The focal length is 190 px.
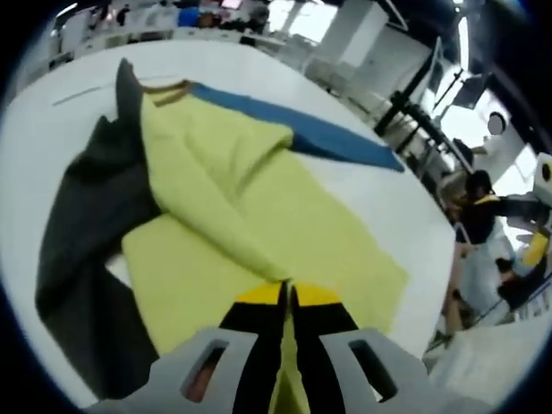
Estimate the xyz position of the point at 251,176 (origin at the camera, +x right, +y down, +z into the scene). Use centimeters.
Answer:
(-2.2, -2.7, 16.9)

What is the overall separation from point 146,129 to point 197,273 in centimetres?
12.4

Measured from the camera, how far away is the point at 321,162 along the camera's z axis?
233 millimetres

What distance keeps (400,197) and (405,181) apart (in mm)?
91

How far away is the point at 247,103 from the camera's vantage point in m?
0.26

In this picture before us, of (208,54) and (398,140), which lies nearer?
(208,54)

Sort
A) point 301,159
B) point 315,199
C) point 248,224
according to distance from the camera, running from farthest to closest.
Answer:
point 301,159 → point 315,199 → point 248,224

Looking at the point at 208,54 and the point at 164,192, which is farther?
the point at 208,54

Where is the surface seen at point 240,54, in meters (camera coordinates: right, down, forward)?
(-0.138, -0.542, 0.512)

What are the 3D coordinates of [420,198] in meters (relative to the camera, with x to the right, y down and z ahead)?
(0.300, -0.017, 0.311)

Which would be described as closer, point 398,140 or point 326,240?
point 326,240

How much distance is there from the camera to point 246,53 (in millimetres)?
559

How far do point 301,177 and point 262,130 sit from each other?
0.07 m

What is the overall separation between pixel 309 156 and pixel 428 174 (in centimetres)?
196.5

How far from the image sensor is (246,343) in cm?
5.3

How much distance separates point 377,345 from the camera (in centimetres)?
4.5

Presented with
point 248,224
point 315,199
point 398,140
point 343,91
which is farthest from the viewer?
point 343,91

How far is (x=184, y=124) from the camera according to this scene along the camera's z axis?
0.18 metres

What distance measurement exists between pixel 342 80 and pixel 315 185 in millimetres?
3260

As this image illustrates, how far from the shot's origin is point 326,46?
9.330 ft

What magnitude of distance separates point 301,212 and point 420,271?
0.18m

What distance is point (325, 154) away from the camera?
24.1 centimetres

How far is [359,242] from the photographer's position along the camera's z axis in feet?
0.56
